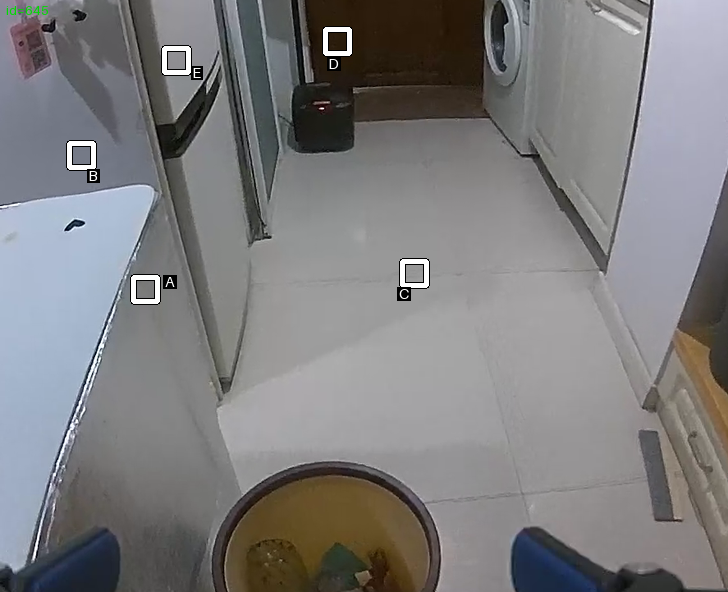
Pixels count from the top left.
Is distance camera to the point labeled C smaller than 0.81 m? no
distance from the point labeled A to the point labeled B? Close to 0.53 m.
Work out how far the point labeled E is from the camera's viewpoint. The depth is 1.07 m.
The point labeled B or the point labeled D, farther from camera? The point labeled D is more distant.
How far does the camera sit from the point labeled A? It's about 0.67 m away.
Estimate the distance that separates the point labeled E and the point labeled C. About 1.01 m, straight-line.
